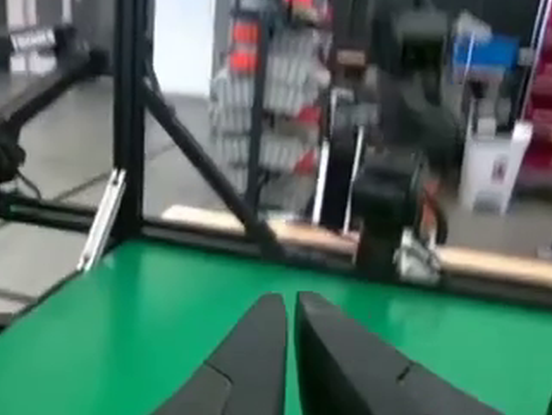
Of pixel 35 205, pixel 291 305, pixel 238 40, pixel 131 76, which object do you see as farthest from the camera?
pixel 238 40

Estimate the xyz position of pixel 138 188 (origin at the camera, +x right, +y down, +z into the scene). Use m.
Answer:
(-0.197, -0.027, 0.784)

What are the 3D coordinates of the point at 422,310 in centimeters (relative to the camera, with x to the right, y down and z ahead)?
(17.3, 12.4, 68.1)

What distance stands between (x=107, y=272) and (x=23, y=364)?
0.677ft

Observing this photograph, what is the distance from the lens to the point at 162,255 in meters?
0.76

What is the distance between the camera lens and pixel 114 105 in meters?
0.75

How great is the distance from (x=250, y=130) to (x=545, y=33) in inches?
83.23

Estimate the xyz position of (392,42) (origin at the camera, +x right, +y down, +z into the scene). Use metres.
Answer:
(0.111, -0.159, 0.550)

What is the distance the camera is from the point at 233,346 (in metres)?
0.08

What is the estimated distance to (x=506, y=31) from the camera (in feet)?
11.99

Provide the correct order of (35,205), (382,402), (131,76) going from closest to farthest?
(382,402) < (131,76) < (35,205)

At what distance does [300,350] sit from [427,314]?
2.003 feet

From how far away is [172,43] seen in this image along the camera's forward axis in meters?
4.24

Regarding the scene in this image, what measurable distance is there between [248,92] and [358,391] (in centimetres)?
272.3

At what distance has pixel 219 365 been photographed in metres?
0.07

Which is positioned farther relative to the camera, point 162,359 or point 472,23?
point 472,23

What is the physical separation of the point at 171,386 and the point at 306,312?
0.43m

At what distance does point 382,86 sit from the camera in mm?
517

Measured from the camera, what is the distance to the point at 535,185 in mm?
3698

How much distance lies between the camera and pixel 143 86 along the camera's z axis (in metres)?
0.73

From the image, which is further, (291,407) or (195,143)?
(195,143)

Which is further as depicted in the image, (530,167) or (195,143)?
(530,167)

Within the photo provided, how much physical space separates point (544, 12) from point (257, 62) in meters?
2.05
